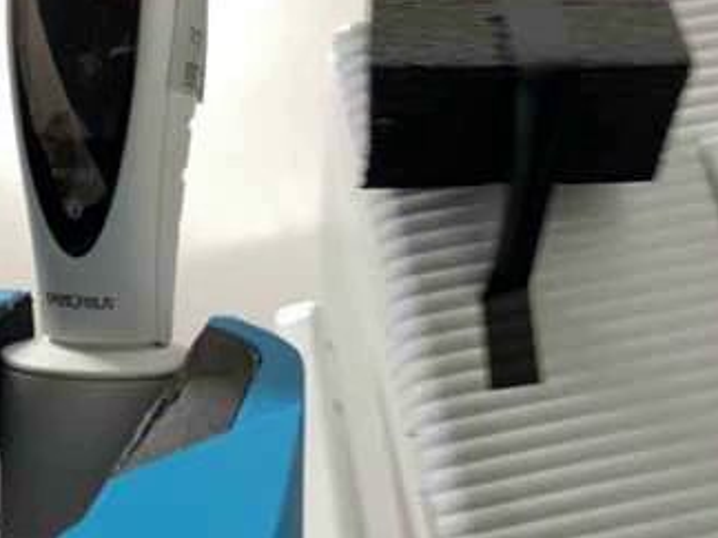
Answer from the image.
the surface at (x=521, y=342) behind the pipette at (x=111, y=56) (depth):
0.212 m
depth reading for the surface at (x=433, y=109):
0.300 m
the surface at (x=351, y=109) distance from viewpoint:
0.369 m
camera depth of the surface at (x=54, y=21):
0.121 m
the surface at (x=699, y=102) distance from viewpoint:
0.365 m
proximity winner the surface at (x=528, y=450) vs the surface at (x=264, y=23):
The surface at (x=528, y=450)
